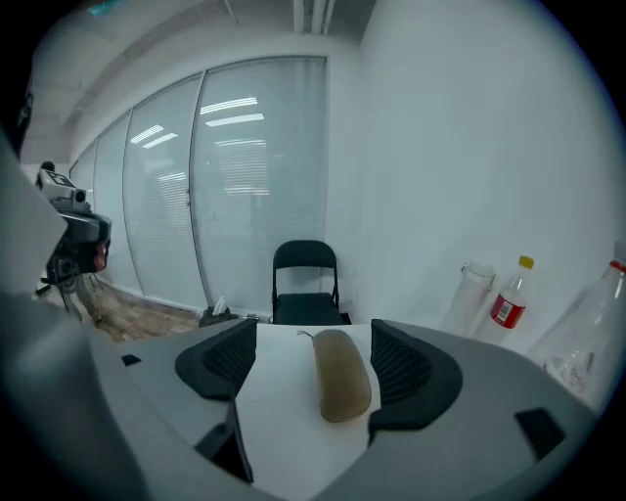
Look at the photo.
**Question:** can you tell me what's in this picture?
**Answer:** a gripper's black-padded jaws are on either side of a brownish, rounded object on a white surface, with clear bottles to the right and a dark chair and glass panels behind.

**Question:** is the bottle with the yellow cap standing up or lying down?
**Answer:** it's standing upright, though it looks tilted because of the lens.

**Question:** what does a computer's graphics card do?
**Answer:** it handles the work of drawing images and video for the screen.

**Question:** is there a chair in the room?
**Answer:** yes, there is

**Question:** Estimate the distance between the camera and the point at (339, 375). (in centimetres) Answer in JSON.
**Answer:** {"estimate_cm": 17.9}

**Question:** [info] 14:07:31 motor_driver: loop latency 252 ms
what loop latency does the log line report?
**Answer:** 252 ms

